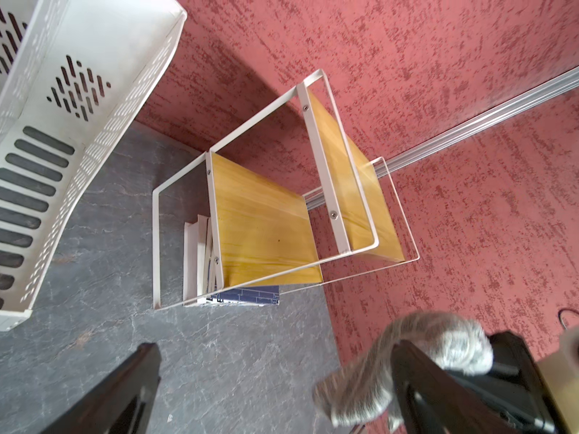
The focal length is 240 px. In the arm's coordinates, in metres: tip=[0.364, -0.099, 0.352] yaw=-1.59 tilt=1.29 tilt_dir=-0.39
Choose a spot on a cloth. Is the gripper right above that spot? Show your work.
Cloth: at (443, 332)
Going straight down, the gripper lands at: (32, 389)
Offset right in the picture ≈ 0.160 m
Offset up in the picture ≈ 0.028 m
Picture right, in the arm's axes = (cos(yaw), sin(yaw)) = (cos(-1.59), sin(-1.59)) = (-0.019, -1.000)
Picture up, in the arm's axes = (-sin(yaw), cos(yaw)) = (1.000, -0.019)
Move = offset right × picture right + offset up × picture up = 0.160 × (-0.019, -1.000) + 0.028 × (1.000, -0.019) = (0.025, -0.161) m
Target = tip + move = (0.364, -0.099) + (0.025, -0.161) = (0.389, -0.260) m
Length of the move = √(0.025² + (-0.161)²) = 0.163 m
Lined up (within 0.02 m)? 0.163 ≥ 0.02, so no
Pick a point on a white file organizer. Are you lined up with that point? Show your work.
White file organizer: at (67, 89)
Going straight down, the gripper lands at: (32, 389)
Offset right in the picture ≈ -0.125 m (measured in the arm's xy plane; from this camera angle, the point appears right of the landing spot)
Offset up in the picture ≈ 0.294 m
Picture right, in the arm's axes = (cos(yaw), sin(yaw)) = (cos(-1.59), sin(-1.59)) = (-0.019, -1.000)
Picture up, in the arm's axes = (-sin(yaw), cos(yaw)) = (1.000, -0.019)
Move = offset right × picture right + offset up × picture up = -0.125 × (-0.019, -1.000) + 0.294 × (1.000, -0.019) = (0.296, 0.119) m
Target = tip + move = (0.364, -0.099) + (0.296, 0.119) = (0.660, 0.020) m
Length of the move = √(0.296² + 0.119²) = 0.319 m
Lined up (within 0.02 m)? 0.319 ≥ 0.02, so no
